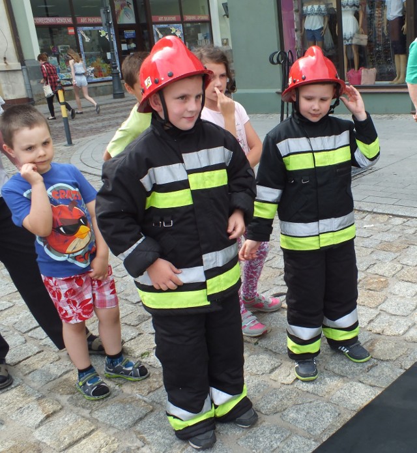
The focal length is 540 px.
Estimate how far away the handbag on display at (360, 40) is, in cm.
1021.9
